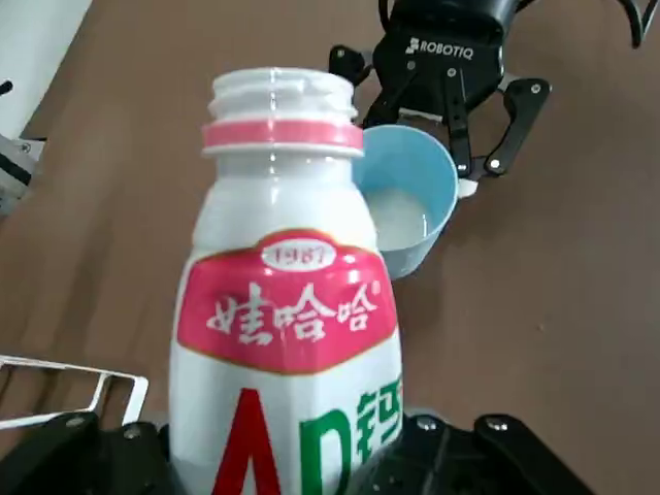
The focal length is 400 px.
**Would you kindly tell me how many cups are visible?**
There is one cup in view.

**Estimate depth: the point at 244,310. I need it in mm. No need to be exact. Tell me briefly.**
Maybe 83 millimetres.

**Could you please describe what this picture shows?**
An open white bottle with a pink label stands in the foreground between black gripper fingers, while a black Robotiq gripper behind it holds a light blue cup with some whitish liquid inside, above a brown surface.

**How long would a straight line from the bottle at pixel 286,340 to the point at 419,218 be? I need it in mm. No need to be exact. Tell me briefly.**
Around 194 millimetres.

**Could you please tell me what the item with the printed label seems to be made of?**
White plastic, it appears.

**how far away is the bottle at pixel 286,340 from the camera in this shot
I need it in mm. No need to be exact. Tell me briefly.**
Roughly 82 millimetres.

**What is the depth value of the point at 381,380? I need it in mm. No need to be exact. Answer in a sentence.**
I'd say 94 millimetres.

